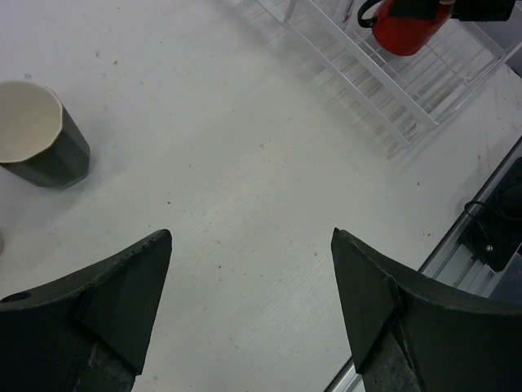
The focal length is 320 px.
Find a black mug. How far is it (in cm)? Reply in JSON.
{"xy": [44, 149], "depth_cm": 27.8}
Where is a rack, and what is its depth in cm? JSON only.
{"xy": [422, 91], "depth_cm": 52.1}
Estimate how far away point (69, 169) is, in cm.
33.0
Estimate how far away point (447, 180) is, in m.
0.483
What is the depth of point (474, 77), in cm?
54.8
